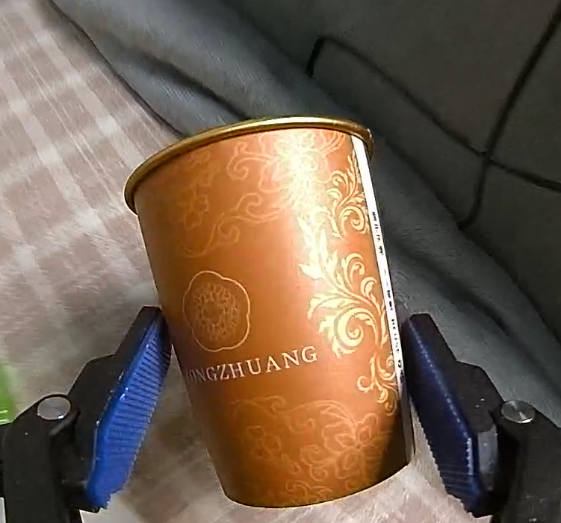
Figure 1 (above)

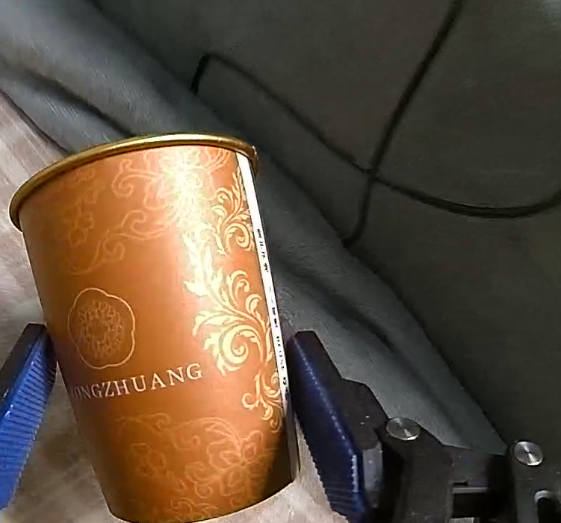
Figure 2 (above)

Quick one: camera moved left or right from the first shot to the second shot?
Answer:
right
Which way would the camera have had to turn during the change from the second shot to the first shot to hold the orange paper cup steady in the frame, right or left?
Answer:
right
